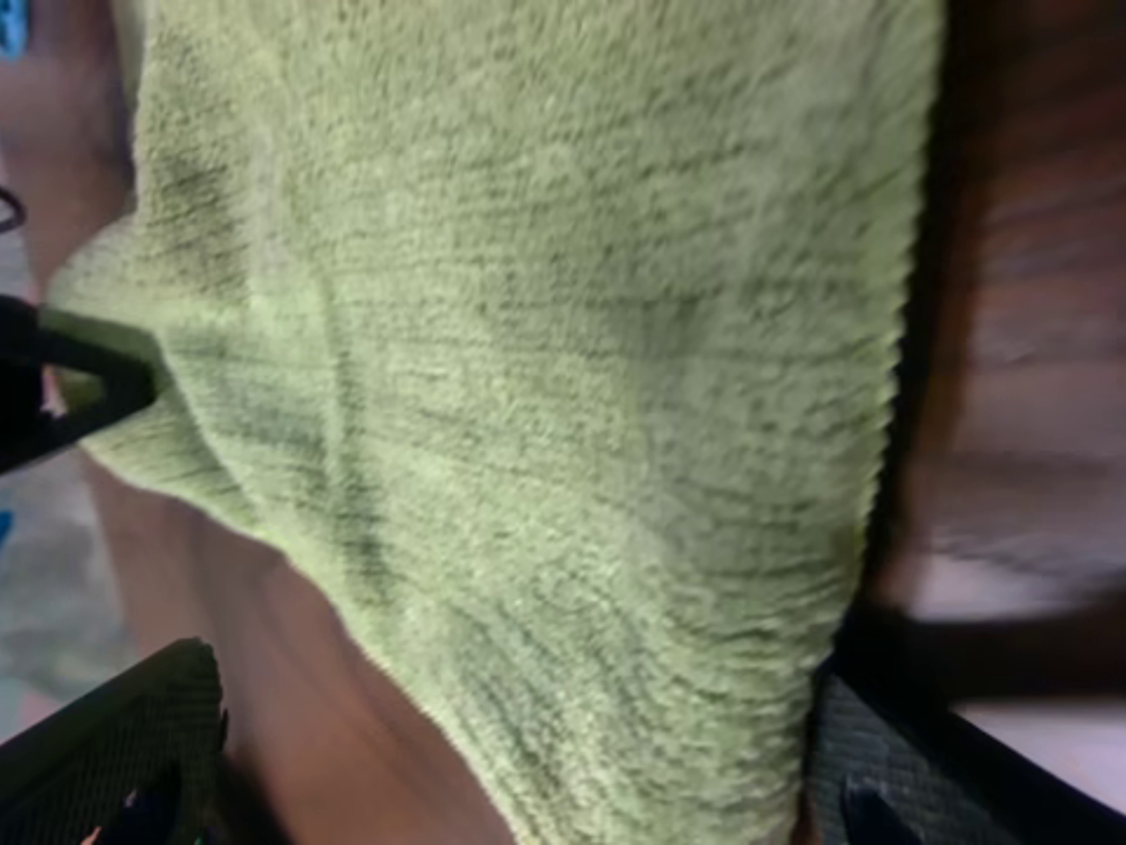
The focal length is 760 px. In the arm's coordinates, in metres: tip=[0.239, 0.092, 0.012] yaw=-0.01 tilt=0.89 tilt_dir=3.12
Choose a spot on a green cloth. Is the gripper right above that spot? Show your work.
Green cloth: pixel (503, 261)
Spot straight below the gripper: (637, 622)
Offset right in the picture ≈ -0.039 m
Offset up in the picture ≈ 0.044 m
Picture right, in the arm's axes = (cos(yaw), sin(yaw)) = (cos(-0.01), sin(-0.01)) = (1.000, -0.010)
Picture up, in the arm's axes = (-sin(yaw), cos(yaw)) = (0.010, 1.000)
Move = offset right · picture right + offset up · picture up = -0.039 · (1.000, -0.010) + 0.044 · (0.010, 1.000) = (-0.039, 0.044) m
New position = tip + move = (0.239, 0.092) + (-0.039, 0.044) = (0.200, 0.136) m
Length of the move = √((-0.039)² + 0.044²) = 0.059 m
Lined up (within 0.02 m)? 0.059 ≥ 0.02, so no
